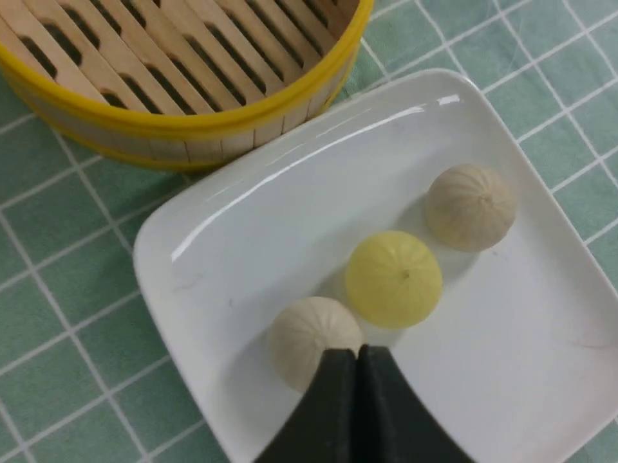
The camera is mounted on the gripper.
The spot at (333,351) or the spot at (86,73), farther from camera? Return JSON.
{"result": "spot at (86,73)"}
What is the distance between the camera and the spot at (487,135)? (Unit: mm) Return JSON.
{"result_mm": 364}
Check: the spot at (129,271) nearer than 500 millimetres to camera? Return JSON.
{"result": true}
